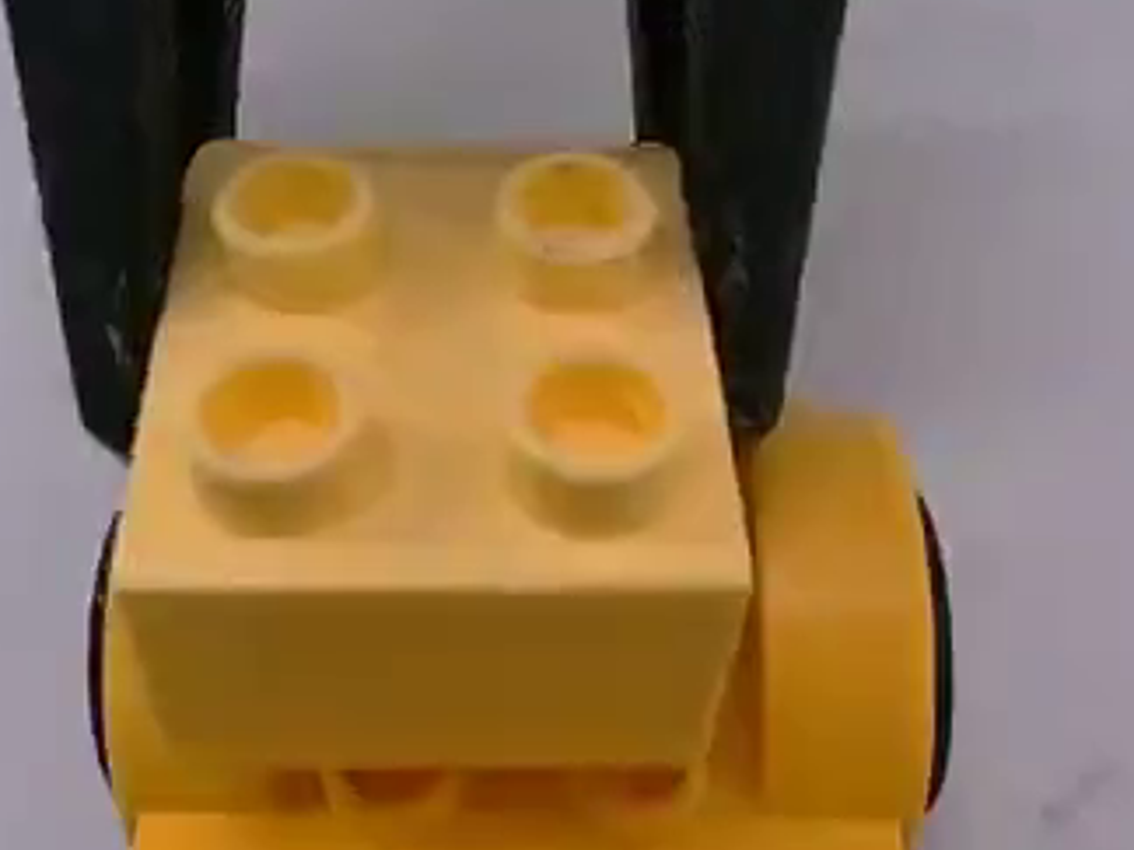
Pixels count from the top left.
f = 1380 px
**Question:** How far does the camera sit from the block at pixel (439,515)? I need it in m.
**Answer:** Roughly 0.072 m

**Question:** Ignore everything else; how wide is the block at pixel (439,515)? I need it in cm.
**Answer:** Roughly 3.2 cm

